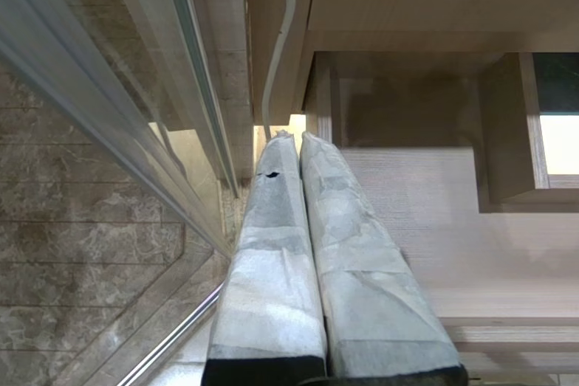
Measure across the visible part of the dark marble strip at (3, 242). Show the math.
Physical size ≈ 6.4 cm
Edges: (3, 222), (3, 261)
Size in pixels = 261 - 222 = 39 px
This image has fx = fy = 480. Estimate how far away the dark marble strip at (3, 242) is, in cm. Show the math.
Distance from the camera = focal length × physical size / size in pixels = 480 × 6.4 / 39 = 78.8 cm
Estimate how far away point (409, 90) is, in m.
0.66
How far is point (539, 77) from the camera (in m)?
0.57
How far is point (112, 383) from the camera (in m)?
0.76
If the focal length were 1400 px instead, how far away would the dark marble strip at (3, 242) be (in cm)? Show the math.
Distance from the camera = focal length × physical size / size in pixels = 1400 × 6.4 / 39 = 229.7 cm
